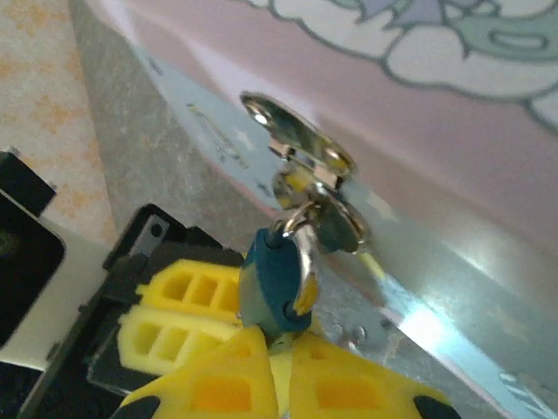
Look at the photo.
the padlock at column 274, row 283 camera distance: 84mm
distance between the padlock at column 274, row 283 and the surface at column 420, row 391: 35mm
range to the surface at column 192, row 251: 138mm
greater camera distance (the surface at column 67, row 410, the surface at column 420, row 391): The surface at column 67, row 410
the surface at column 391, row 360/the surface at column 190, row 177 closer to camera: The surface at column 391, row 360
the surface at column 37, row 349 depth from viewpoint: 132mm
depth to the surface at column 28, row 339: 129mm
